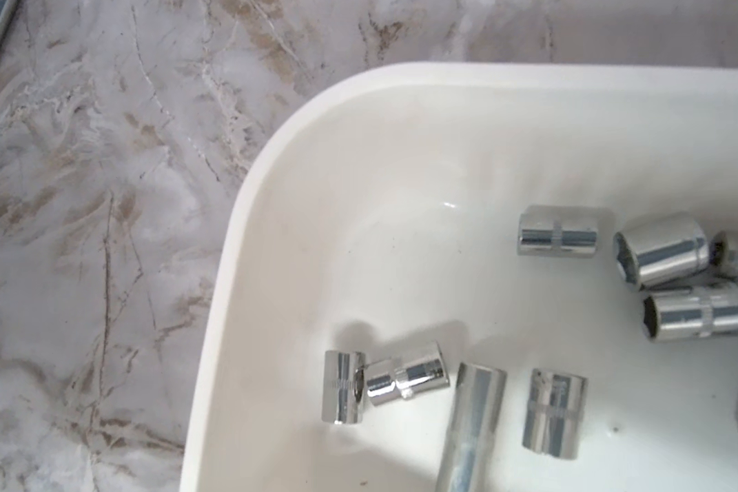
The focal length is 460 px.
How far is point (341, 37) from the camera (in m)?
0.201
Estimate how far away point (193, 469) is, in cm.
13.1
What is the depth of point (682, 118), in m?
0.111
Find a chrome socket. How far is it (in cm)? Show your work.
Location: (663, 252)
Edge pixels: (652, 221), (670, 281)
Size in the image = sqrt((670 - 652)^2 + (281 - 221)^2) = 63 px
True size ≈ 1.9 cm
Distance from the camera = focal length * true size / size in the image = 460 * 1.9 / 63 = 13.9 cm
